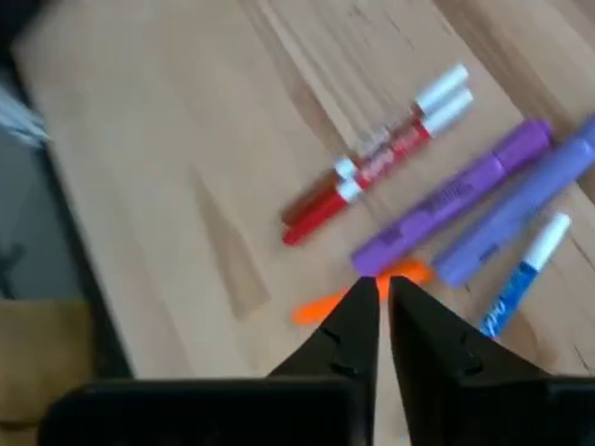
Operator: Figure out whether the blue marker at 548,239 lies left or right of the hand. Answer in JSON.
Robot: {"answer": "right"}
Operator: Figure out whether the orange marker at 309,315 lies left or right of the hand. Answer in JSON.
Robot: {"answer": "left"}
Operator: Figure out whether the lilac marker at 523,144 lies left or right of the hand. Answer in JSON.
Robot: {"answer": "right"}
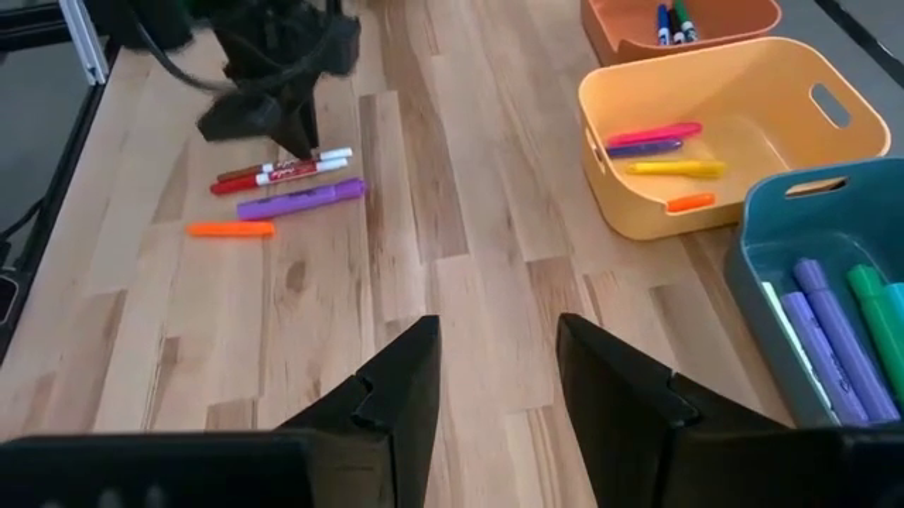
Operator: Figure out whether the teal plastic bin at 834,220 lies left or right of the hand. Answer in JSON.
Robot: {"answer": "right"}
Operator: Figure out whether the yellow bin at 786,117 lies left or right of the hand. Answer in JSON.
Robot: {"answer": "right"}
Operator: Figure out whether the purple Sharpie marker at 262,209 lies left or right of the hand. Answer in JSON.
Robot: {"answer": "left"}
